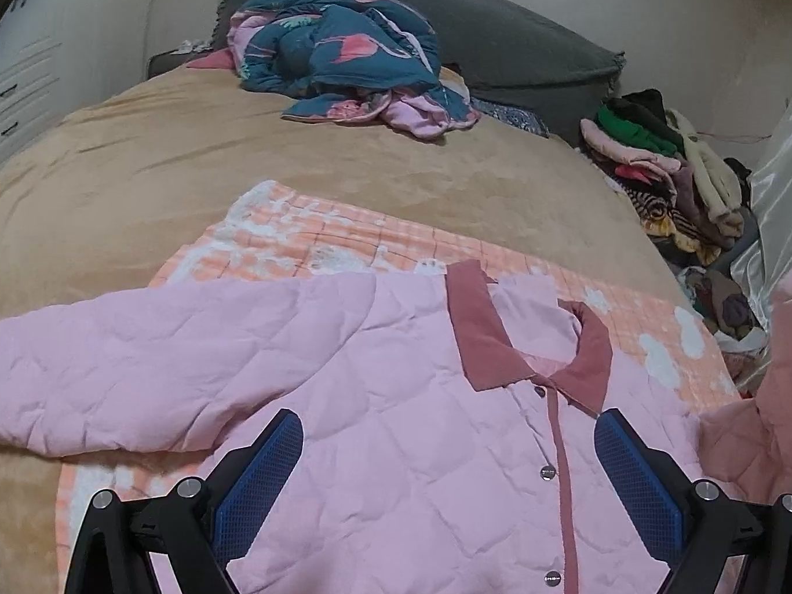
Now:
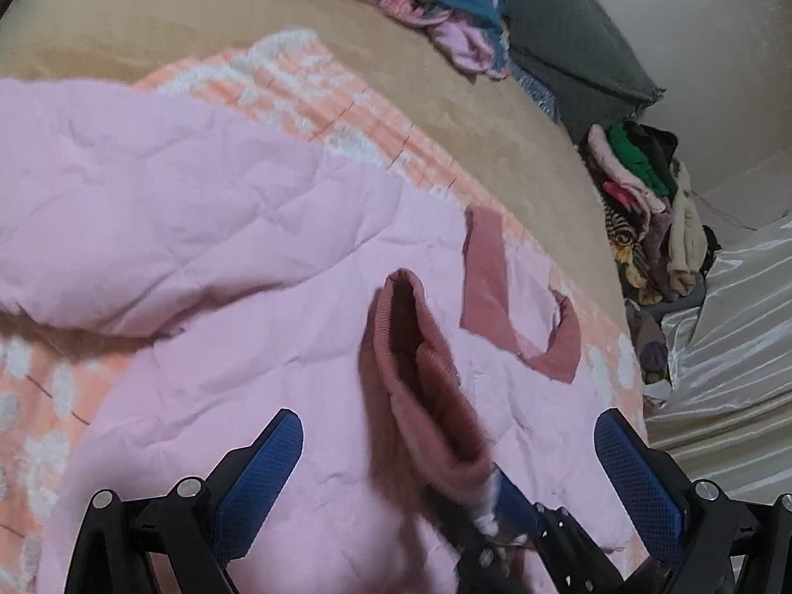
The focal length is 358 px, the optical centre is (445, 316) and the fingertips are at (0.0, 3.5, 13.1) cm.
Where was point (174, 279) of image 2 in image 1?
[210, 407]
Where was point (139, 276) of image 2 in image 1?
[184, 411]
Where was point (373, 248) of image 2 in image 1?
[359, 338]
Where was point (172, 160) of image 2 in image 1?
[186, 333]
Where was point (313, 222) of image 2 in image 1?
[301, 338]
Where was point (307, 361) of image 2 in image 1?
[317, 438]
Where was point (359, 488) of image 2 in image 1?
[377, 522]
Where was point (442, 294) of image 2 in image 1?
[436, 352]
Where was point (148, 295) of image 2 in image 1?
[195, 421]
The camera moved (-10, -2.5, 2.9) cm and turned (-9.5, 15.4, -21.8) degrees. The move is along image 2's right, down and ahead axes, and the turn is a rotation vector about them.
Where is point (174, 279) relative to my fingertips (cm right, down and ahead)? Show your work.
In image 1: (210, 407)
Lens distortion: too large to triangulate
Depth by eye ≈ 12.8 cm
Right of the camera ≈ -12.4 cm
Down from the camera ≈ -1.7 cm
From the fingertips = (right, down, depth) - fingertips = (-12.4, -1.7, 12.8) - (0.0, 3.5, 13.1) = (-12.4, -5.2, -0.3) cm
Between the fingers? no
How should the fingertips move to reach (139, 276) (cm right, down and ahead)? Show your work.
In image 1: (184, 411)
Lens distortion: too large to triangulate
Depth by eye ≈ 11.2 cm
Right of the camera ≈ -13.3 cm
Down from the camera ≈ -1.8 cm
From the fingertips = (right, down, depth) - fingertips = (-13.3, -1.8, 11.2) - (0.0, 3.5, 13.1) = (-13.3, -5.3, -1.9) cm
Between the fingers? no
